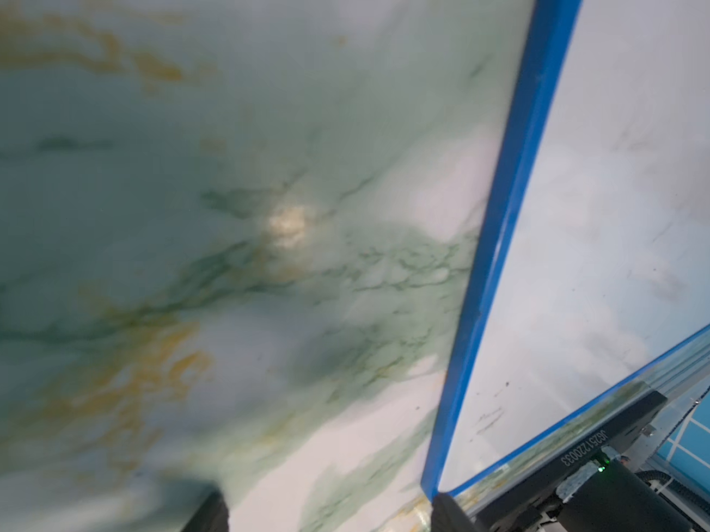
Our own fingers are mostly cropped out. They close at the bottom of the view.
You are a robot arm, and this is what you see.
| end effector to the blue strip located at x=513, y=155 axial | 1.5 centimetres. |
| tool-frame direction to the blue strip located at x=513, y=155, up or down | Up. |
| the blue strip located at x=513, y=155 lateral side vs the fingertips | Right. |
